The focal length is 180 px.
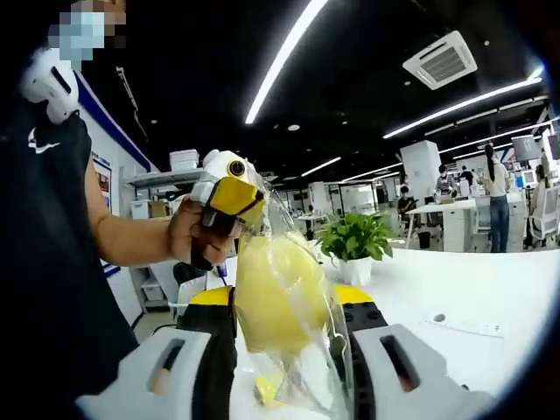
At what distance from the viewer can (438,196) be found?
296.9 cm

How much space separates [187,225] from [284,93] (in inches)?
106.19

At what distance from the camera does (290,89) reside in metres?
2.250

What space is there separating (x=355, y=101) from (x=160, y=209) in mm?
3359

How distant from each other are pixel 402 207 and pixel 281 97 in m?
3.604

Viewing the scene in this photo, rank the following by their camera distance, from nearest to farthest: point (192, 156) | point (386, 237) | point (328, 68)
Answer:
point (386, 237) < point (328, 68) < point (192, 156)

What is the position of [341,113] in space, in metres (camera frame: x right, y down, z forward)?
(1.102, -1.705, 2.933)

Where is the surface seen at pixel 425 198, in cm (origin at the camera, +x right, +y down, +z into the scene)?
(365.0, -21.3, 361.3)

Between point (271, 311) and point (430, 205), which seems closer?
point (271, 311)

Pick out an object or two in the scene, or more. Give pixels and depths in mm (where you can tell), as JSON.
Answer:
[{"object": "clear plastic bag", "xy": [311, 350]}, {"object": "yellow silicone block", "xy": [272, 302], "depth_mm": 73}, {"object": "white counter", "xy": [490, 280]}]

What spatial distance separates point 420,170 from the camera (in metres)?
4.158

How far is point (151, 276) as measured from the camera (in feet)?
7.231

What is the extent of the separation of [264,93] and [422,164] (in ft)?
15.570

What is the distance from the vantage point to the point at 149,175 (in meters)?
1.944

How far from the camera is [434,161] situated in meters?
3.838

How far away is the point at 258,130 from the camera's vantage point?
3.381 meters

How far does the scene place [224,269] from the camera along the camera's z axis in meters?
1.145
